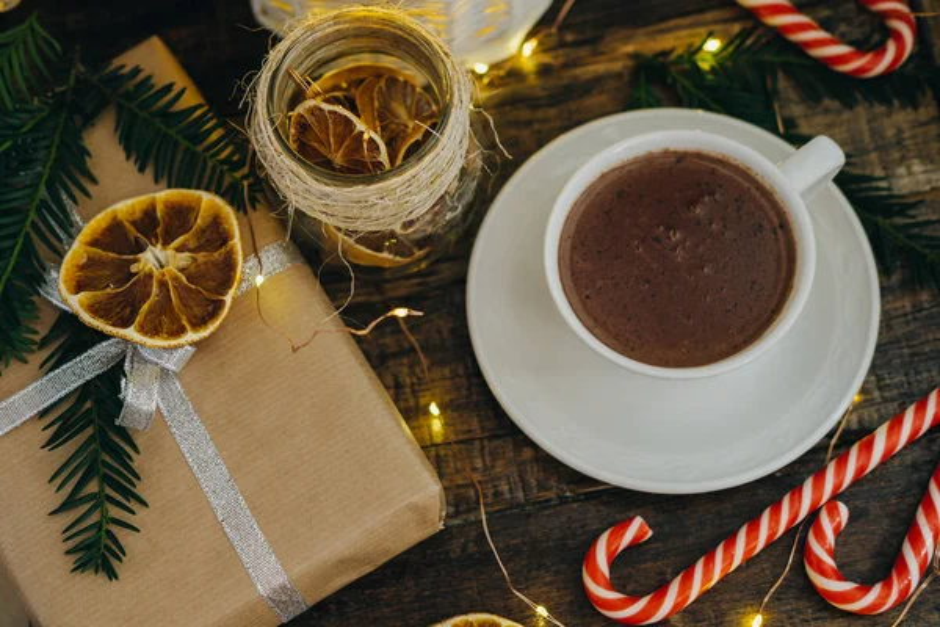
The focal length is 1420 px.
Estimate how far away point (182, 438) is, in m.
0.51
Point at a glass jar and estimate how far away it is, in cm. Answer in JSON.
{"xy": [436, 80], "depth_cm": 49.1}
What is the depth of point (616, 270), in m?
0.50
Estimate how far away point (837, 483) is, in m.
0.54
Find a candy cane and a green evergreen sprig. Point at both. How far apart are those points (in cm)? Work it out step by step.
Candy cane: pixel (749, 530), depth ~ 53.5 cm
Green evergreen sprig: pixel (93, 456), depth ~ 50.2 cm
Offset across the image ~ 24.1 cm
Depth offset = 53.5 - 50.2 = 3.3 cm
Straight-line distance = sqrt(offset across the image**2 + depth offset**2) = sqrt(24.1**2 + 3.3**2) = 24.3 cm
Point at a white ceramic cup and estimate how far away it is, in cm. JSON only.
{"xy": [771, 174], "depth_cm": 49.1}
